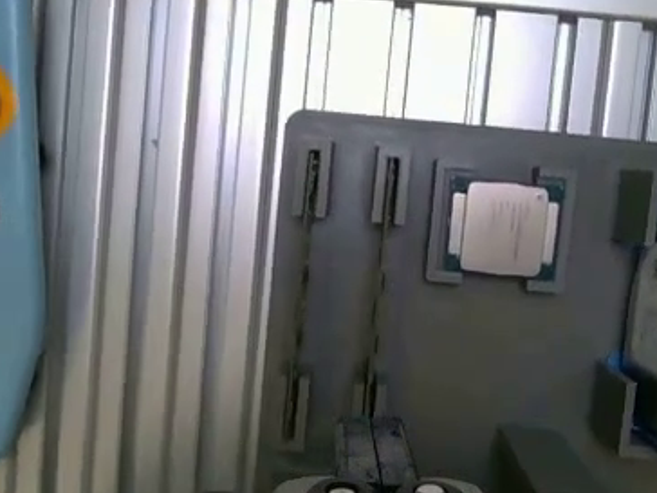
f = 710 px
**Give me the range from the camera to the spot at pixel x=201, y=212. [cm]**
35.5

**Length of the straight line joining the spot at pixel x=643, y=311 and the spot at pixel x=249, y=161, in cm?**
19.7

**what depth is the spot at pixel x=509, y=83 at
[cm]**
34.5

